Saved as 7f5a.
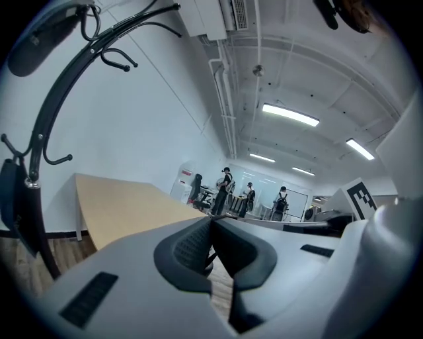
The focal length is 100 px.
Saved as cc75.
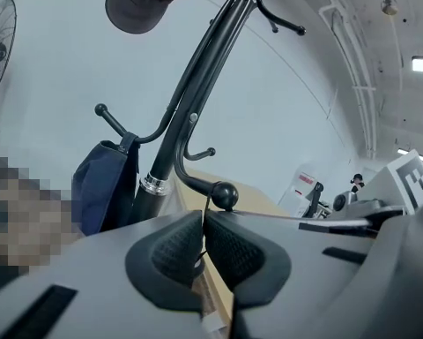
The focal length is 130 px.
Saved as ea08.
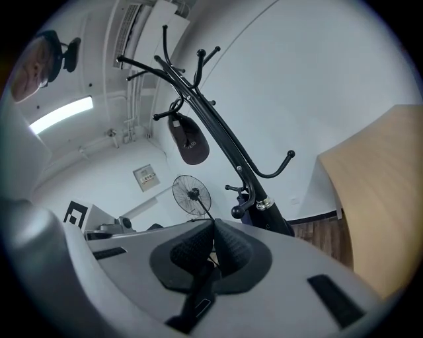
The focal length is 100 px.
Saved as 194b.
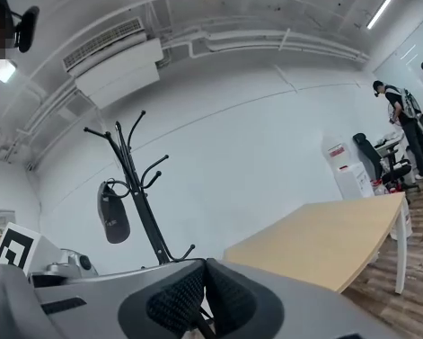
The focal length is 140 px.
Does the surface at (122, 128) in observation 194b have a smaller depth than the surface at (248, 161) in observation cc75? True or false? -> False.
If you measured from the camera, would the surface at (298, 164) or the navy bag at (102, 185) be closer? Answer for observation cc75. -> The navy bag at (102, 185).
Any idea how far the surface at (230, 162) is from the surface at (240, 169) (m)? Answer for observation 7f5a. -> 0.65 meters.
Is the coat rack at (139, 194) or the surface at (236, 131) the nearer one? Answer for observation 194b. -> The coat rack at (139, 194).
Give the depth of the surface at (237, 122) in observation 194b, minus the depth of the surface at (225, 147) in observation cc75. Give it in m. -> 0.42 meters.
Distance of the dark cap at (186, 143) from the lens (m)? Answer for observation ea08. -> 0.48 meters.
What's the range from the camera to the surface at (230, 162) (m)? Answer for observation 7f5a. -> 5.39 meters.
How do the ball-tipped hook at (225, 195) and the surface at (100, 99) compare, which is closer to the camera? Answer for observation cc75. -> The ball-tipped hook at (225, 195).
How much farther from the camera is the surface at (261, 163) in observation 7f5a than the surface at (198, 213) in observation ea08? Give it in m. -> 2.85 meters.
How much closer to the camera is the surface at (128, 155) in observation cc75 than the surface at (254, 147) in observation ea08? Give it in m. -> 0.85 meters.
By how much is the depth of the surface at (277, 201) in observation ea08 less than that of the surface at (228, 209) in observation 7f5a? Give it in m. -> 3.33 meters.
